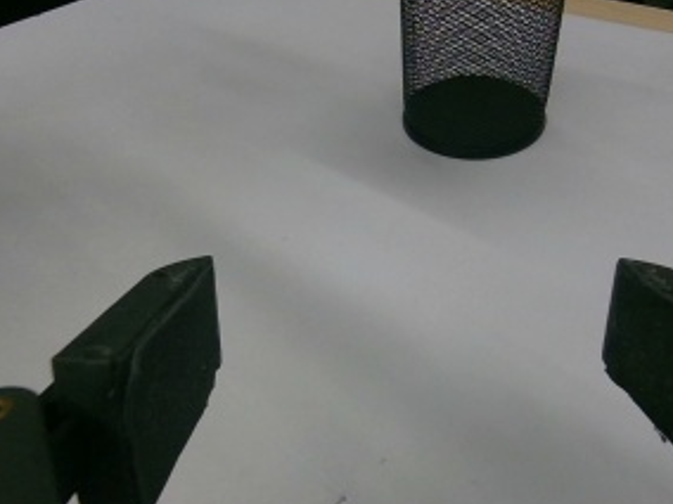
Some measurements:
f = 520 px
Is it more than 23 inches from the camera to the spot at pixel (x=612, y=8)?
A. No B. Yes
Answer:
A. No
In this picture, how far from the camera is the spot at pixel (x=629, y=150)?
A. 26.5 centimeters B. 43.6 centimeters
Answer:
A. 26.5 centimeters
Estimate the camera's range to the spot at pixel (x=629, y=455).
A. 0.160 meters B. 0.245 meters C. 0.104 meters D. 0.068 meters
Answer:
A. 0.160 meters
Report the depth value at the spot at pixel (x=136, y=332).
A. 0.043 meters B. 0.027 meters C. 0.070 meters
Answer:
C. 0.070 meters
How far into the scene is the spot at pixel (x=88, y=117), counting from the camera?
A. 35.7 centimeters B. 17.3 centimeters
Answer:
A. 35.7 centimeters
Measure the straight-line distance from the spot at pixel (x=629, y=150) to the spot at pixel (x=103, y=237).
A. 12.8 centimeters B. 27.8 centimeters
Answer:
B. 27.8 centimeters
